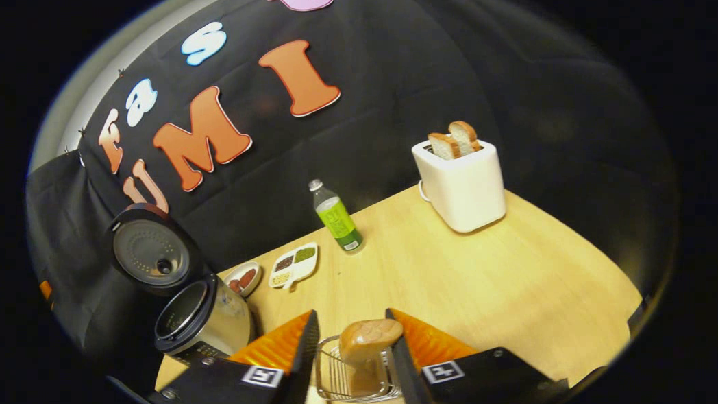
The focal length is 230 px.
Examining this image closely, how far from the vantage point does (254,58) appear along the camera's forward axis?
1.626 ft

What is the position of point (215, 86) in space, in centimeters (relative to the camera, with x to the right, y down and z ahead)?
(-46.1, -44.8, 51.3)

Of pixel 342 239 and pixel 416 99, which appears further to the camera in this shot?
pixel 416 99

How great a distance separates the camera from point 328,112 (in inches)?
23.93

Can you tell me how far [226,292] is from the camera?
0.352 meters

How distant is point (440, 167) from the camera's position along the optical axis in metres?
0.329

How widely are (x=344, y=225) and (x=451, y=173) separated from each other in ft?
0.866

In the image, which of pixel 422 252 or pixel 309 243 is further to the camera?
pixel 309 243

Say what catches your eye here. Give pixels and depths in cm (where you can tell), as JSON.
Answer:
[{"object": "divided dish", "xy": [295, 265], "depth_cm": 55.5}, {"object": "wire chopstick holder", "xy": [334, 374]}, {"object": "wooden table", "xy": [508, 285], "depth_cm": 23.0}, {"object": "rice cooker", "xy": [203, 319], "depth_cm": 23.6}, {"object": "wooden spoon", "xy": [368, 334]}, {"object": "green bottle", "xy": [336, 219], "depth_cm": 47.2}]

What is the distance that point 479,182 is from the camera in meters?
0.314

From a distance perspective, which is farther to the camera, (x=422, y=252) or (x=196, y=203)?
(x=196, y=203)

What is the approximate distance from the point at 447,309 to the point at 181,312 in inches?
22.56

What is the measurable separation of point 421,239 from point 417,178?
1.110ft

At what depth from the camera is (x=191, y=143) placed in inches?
23.10

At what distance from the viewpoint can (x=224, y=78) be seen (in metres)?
0.509

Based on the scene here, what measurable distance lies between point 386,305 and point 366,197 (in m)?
0.469

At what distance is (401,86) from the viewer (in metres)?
0.581

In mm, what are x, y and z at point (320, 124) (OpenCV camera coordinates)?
(-111, -267, 622)
